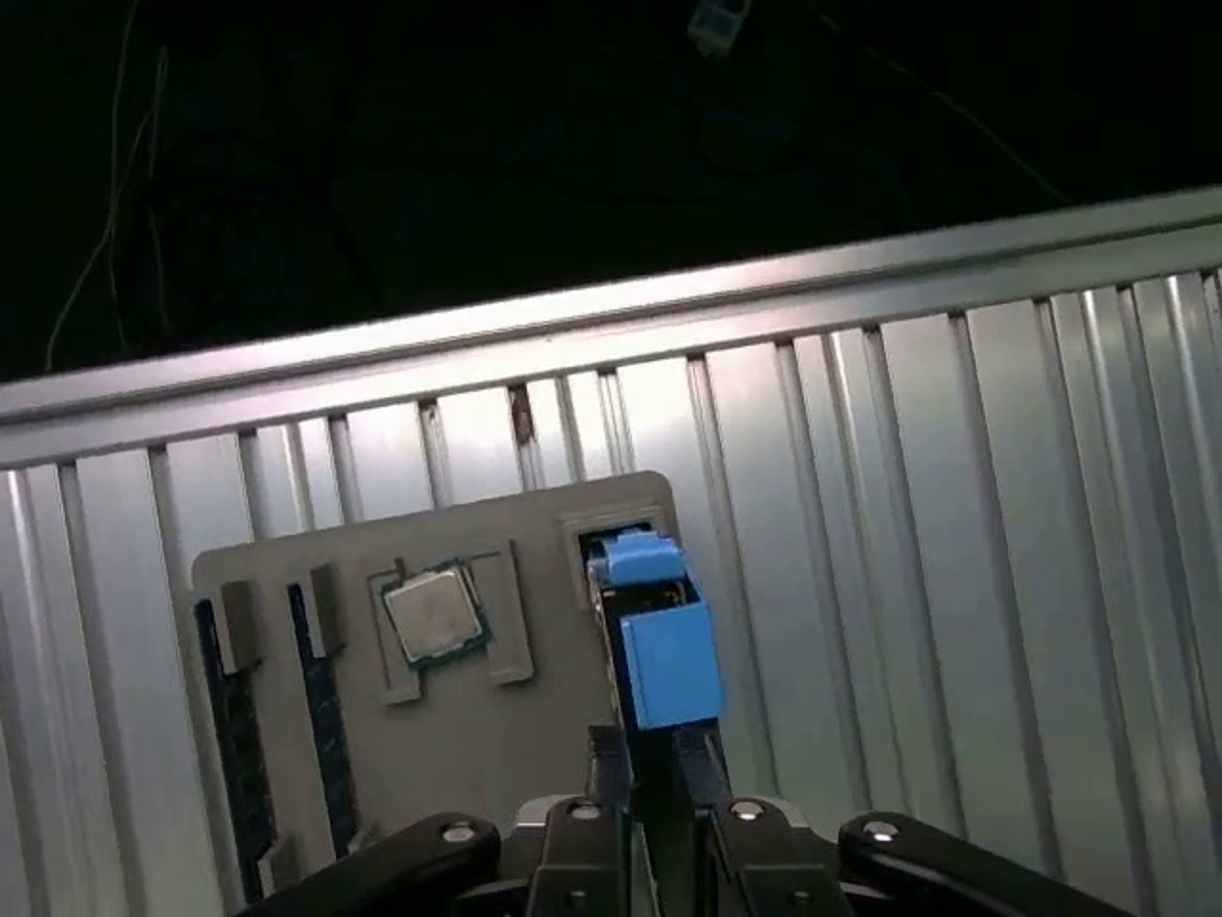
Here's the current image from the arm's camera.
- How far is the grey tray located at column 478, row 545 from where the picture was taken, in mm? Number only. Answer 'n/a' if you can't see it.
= 317
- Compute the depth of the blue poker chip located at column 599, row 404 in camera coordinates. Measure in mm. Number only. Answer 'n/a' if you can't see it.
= n/a
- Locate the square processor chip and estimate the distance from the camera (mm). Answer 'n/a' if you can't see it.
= column 434, row 618, 308 millimetres
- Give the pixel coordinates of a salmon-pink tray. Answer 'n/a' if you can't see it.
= n/a
